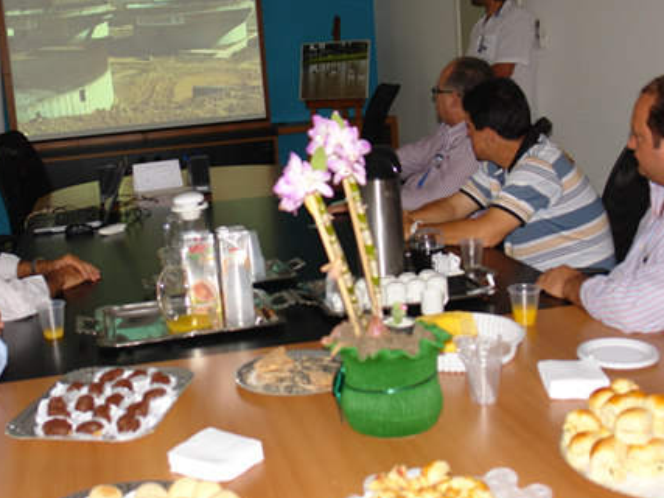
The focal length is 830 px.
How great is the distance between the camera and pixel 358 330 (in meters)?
1.36

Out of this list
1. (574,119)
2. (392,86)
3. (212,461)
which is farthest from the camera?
(392,86)

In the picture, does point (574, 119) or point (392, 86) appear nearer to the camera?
point (574, 119)

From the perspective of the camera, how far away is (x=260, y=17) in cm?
723

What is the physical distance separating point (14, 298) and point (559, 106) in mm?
3773

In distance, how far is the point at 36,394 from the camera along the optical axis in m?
1.67

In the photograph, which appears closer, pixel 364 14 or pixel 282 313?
pixel 282 313

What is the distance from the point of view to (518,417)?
4.80 ft

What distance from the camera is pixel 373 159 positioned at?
241 cm

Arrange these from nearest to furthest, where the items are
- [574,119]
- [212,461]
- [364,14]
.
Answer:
[212,461]
[574,119]
[364,14]

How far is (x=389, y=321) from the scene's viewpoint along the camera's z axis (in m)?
1.41

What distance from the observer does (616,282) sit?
6.32 feet

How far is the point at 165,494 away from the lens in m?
1.16

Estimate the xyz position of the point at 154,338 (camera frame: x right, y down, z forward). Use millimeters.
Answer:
(-416, 209, 1931)

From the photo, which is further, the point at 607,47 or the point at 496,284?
the point at 607,47

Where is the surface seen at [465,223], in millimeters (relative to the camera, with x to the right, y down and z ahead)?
(432, -85, 2736)

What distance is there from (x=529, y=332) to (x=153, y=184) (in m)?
2.87

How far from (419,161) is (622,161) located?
1998mm

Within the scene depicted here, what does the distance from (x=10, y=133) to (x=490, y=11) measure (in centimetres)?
311

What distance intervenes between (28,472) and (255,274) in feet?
3.62

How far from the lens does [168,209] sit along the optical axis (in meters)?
3.83

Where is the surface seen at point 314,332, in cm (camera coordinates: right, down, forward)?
(-4, 19, 195)

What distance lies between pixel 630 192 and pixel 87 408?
79.4 inches
